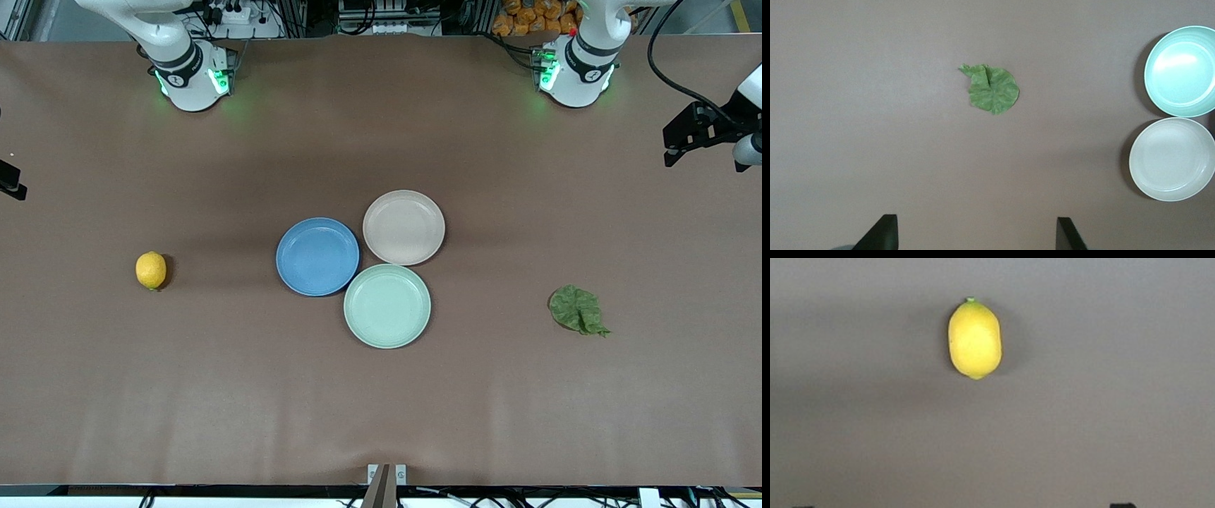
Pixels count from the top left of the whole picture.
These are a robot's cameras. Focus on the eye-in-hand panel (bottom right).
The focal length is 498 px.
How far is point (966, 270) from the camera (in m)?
0.59
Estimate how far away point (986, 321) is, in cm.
55.3
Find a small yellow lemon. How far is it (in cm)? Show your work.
Pixel: (974, 339)
Edges: (974, 298), (974, 379)
Apparent size = 379 - 298 = 81 px
True size ~ 9.3 cm
Depth = focal length * true size / apparent size = 498 * 9.3 / 81 = 57.2 cm
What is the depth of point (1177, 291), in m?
0.60
